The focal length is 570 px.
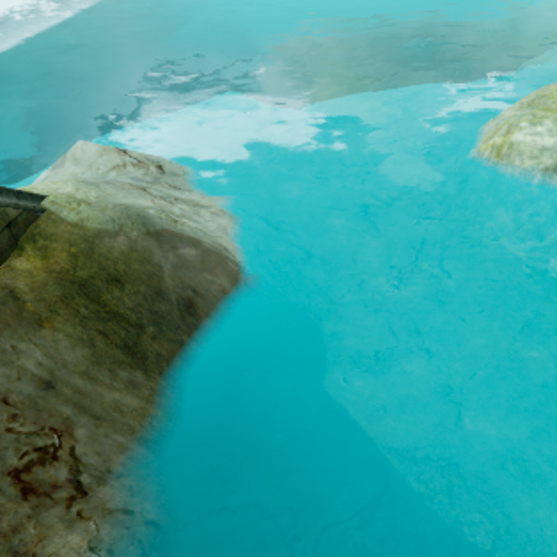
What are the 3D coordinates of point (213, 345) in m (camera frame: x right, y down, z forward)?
(-0.66, 0.73, 6.68)

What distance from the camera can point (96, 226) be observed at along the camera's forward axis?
654cm

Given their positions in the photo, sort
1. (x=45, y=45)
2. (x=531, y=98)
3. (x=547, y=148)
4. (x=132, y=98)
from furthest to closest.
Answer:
(x=45, y=45) > (x=132, y=98) > (x=531, y=98) > (x=547, y=148)

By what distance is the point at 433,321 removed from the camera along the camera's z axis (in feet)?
22.3

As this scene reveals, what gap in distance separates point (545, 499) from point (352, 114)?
9171mm

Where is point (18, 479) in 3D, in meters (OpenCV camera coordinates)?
(-1.96, 1.55, 4.98)

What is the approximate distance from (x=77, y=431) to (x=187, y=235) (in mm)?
2654

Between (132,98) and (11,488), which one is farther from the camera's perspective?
(132,98)

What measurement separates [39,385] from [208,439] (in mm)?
1580

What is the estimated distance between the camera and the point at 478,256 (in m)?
7.63

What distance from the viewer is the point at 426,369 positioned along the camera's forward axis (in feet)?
20.4

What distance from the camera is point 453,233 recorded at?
8.15m

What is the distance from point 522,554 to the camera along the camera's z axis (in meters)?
4.46

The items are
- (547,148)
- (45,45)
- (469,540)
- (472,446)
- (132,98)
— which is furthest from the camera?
(45,45)

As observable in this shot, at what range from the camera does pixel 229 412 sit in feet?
20.4

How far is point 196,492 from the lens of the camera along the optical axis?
532cm

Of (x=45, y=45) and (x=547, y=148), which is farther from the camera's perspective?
(x=45, y=45)

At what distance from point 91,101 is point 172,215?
1364 inches

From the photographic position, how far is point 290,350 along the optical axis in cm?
691

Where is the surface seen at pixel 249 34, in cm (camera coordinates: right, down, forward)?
(-156, -1479, 3421)

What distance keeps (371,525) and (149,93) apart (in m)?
35.7

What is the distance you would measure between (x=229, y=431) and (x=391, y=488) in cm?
175

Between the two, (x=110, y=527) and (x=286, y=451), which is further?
(x=286, y=451)
